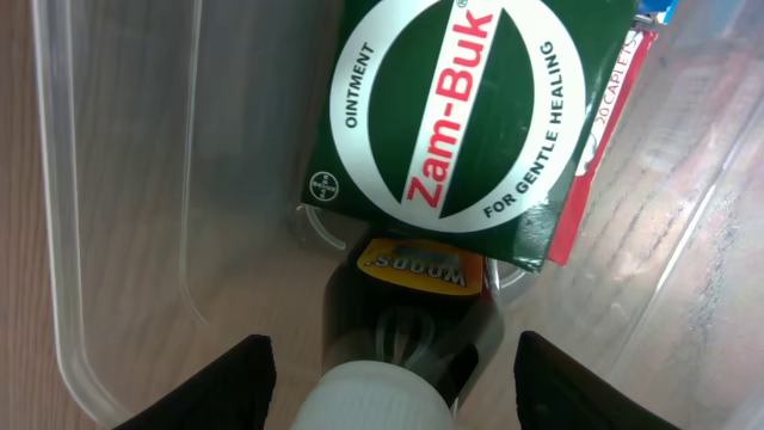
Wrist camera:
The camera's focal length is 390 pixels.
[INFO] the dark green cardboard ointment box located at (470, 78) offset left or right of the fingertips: 20 millimetres to the right
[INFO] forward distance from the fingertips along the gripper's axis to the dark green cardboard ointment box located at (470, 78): 23 millimetres
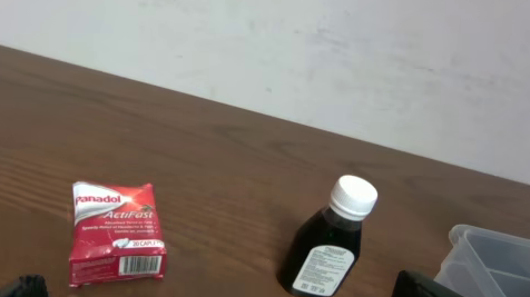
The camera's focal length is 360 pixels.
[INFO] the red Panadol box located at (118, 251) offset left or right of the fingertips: 68 millimetres to the left
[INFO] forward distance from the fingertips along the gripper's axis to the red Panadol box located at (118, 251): 139 millimetres
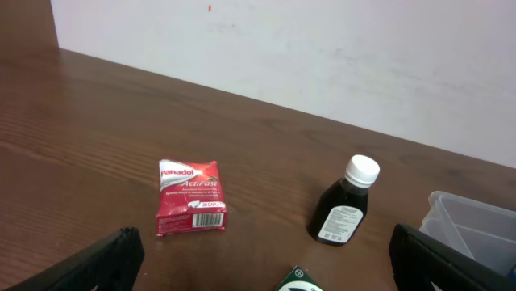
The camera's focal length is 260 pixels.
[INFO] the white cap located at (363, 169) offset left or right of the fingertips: 101 millimetres to the right
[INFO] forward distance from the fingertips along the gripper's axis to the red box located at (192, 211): 138 millimetres
